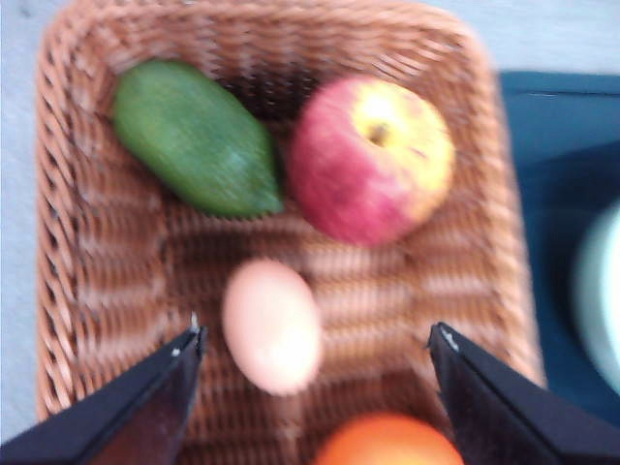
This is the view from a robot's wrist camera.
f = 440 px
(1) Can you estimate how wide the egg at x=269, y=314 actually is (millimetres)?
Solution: 43 millimeters
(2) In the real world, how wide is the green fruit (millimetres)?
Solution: 47 millimeters
